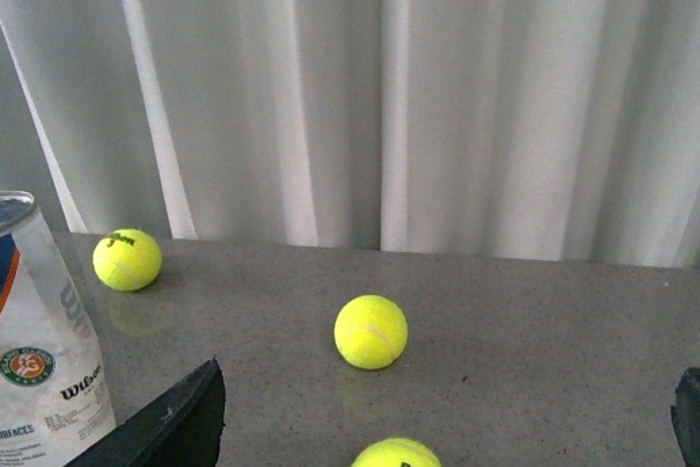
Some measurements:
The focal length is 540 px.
Q: Is the can at (x=27, y=347) left or right of the robot hand?
A: With respect to the fingers, the can at (x=27, y=347) is located on the left.
Q: 6 cm forward along the gripper axis — would that still leave it short of the can at (x=27, y=347)? (yes/no)
A: Yes
